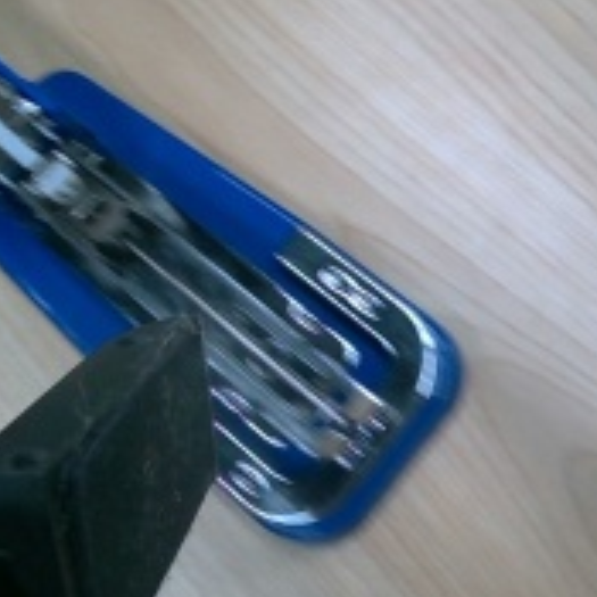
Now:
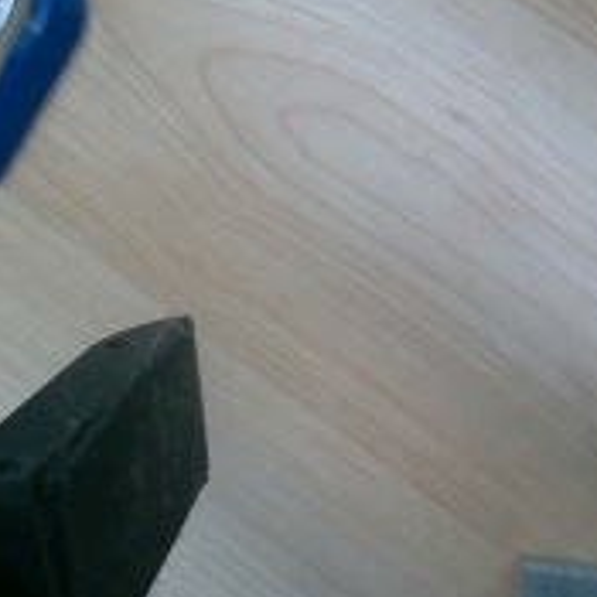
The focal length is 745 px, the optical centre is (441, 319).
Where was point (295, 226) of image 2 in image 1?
out of view
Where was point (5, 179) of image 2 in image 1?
[360, 531]
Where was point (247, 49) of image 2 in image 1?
out of view
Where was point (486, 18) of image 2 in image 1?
out of view
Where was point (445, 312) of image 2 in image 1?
out of view
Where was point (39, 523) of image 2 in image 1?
on the gripper
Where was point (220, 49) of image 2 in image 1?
[587, 451]
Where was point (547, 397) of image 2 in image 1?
out of view
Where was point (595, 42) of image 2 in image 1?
out of view
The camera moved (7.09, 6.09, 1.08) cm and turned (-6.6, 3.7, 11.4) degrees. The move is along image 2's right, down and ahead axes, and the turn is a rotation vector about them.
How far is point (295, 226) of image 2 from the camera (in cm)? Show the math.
Same point in image 1: out of view, so can't triangulate
Estimated depth ≈ 14.9 cm
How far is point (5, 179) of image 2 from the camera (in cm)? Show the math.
Same point in image 1: (360, 531)
Lens distortion: small
With the camera's turn undone = (360, 531) rotated by (6.6, -3.7, -11.4) degrees = (348, 459)
Shift in x = 348 − 5 = 343 px
Pixels from centre = 348 − 441 = -93 px
Depth = (focal length × move right − pixels from centre × move ahead) ÷ shift = (745 × 7.09 − (-93) × 1.08) ÷ 343 = (5282.05 − (-100.44)) ÷ 343 = 5382.49 ÷ 343 = 15.7 cm
